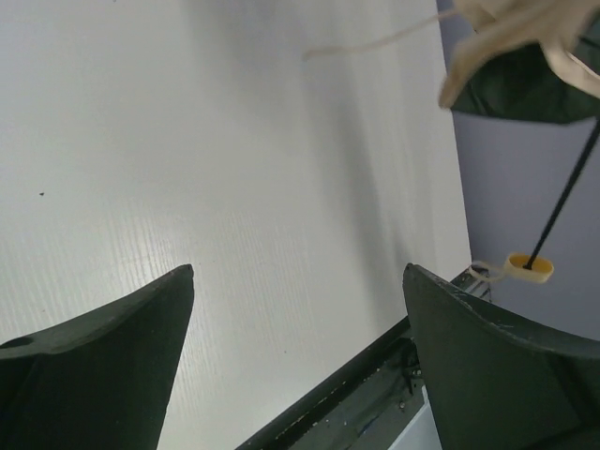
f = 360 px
If the handle at pixel (x=527, y=267) and the canopy at pixel (x=525, y=66) were slid sideways until both sat on one line of sight from the camera, which would block the view of the other, the handle at pixel (x=527, y=267) or the canopy at pixel (x=525, y=66)?
(a) the canopy
(b) the handle
-> (a)
Coming at the canopy at pixel (x=525, y=66) from the side opposite the gripper: is that from the right or left in the image?
(a) right
(b) left
-> (a)
If this photo were rotated 90 degrees clockwise, would the handle at pixel (x=527, y=267) end up nearer the top or bottom?
(a) bottom
(b) top
-> (a)
With pixel x growing to the right, is the gripper's x-coordinate larger or smaller than the canopy at pixel (x=525, y=66)'s in the camera image?
(a) larger
(b) smaller
-> (b)
Which side of the image has the handle at pixel (x=527, y=267) in it, right or left?
(a) right
(b) left
-> (a)
